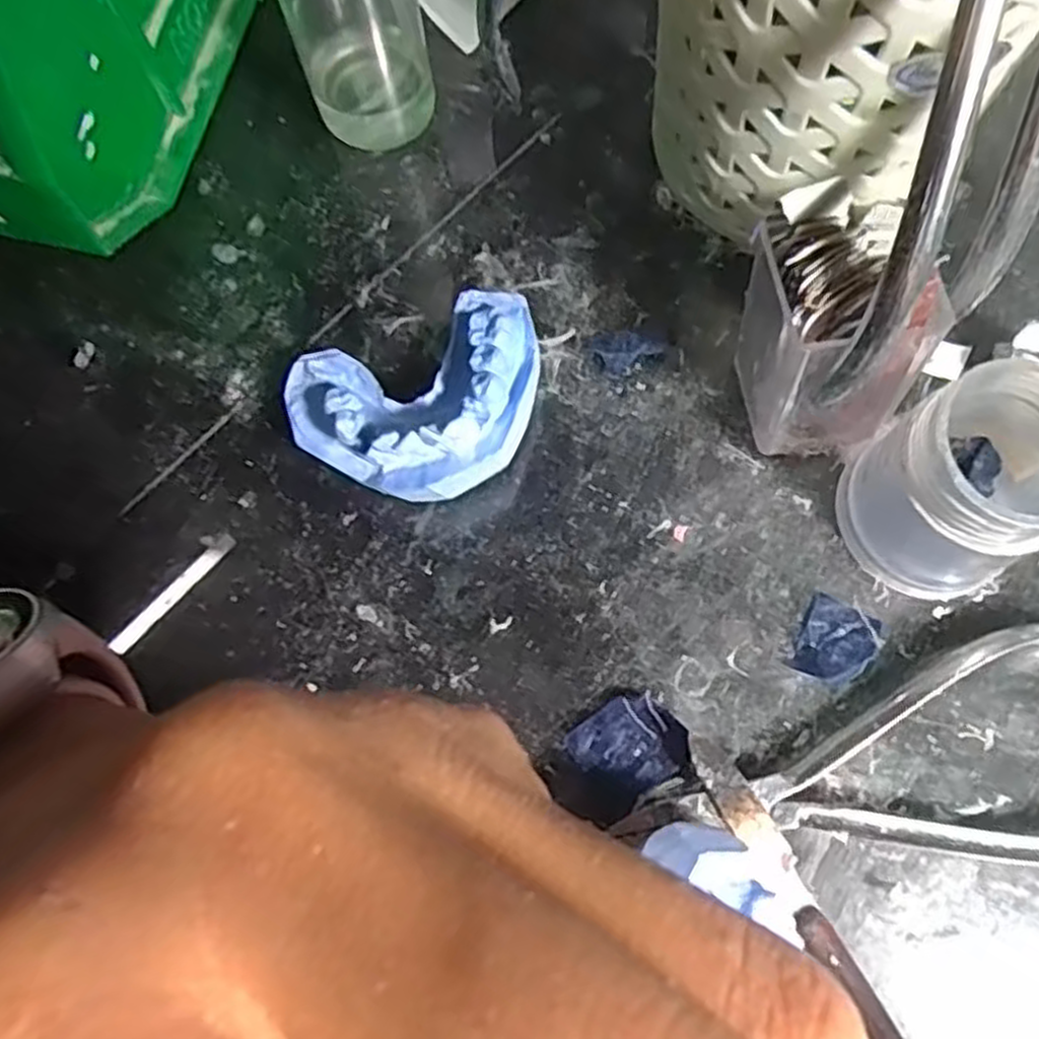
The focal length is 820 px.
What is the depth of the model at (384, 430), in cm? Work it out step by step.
Edge pixels: (283, 395), (536, 395)
Physical span ≈ 6.2 cm
Apparent span = 536 - 283 = 253 px
Depth = focal length × physical span / apparent span = 820 × 6.2 / 253 = 20.1 cm
